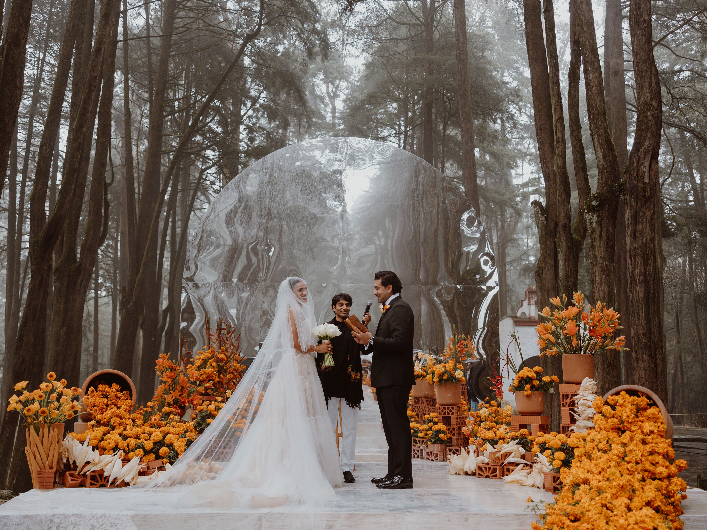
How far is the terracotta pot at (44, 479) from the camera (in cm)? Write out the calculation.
Edges: (46, 469), (46, 489)
Real size ~ 15.0 cm
Size in the image = 489 - 469 = 20 px
Focal length ~ 580 px
Depth = focal length * real size / size in the image = 580 * 15.0 / 20 = 435.0 cm
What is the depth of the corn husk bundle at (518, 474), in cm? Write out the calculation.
Edges: (502, 477), (528, 477)
Real size ~ 22.4 cm
Size in the image = 528 - 502 = 26 px
Depth = focal length * real size / size in the image = 580 * 22.4 / 26 = 499.7 cm
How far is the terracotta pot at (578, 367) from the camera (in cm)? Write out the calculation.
Edges: (562, 368), (594, 368)
Real size ~ 25.8 cm
Size in the image = 594 - 562 = 32 px
Depth = focal length * real size / size in the image = 580 * 25.8 / 32 = 467.6 cm
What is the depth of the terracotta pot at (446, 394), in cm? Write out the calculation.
Edges: (435, 393), (461, 393)
Real size ~ 28.8 cm
Size in the image = 461 - 435 = 26 px
Depth = focal length * real size / size in the image = 580 * 28.8 / 26 = 642.5 cm
